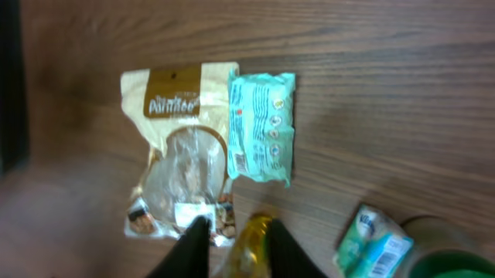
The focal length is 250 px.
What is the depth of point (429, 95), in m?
0.229
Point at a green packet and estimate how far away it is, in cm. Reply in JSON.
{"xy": [260, 92], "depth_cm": 25.0}
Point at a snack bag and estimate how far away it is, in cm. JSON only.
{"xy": [174, 99], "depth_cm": 28.7}
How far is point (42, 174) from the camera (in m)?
0.443
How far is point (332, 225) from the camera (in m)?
0.279
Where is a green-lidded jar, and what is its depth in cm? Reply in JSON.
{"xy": [445, 255], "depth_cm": 18.6}
